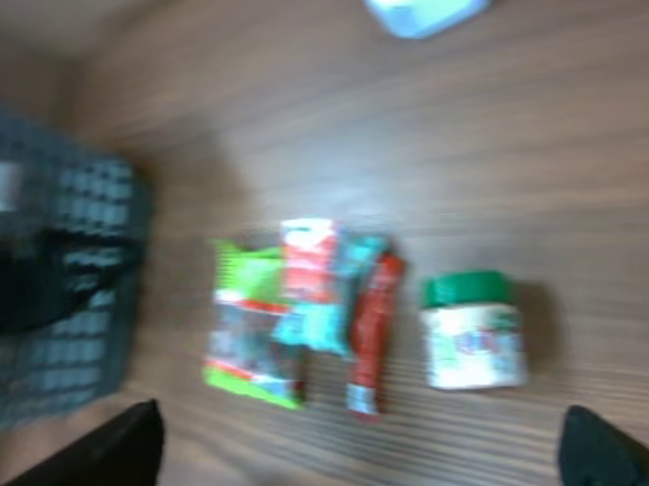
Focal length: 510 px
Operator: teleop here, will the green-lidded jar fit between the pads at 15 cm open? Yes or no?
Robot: Yes
